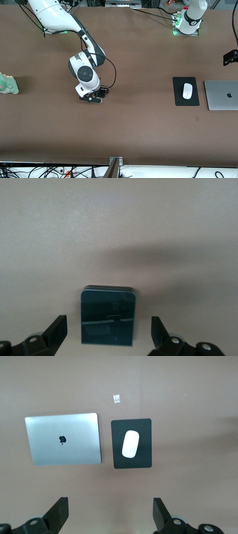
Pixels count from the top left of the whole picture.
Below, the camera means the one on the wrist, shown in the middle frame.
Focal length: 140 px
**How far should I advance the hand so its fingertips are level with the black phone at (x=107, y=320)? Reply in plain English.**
About 0.023 meters, forward only.

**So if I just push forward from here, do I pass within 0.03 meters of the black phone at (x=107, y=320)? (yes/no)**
yes

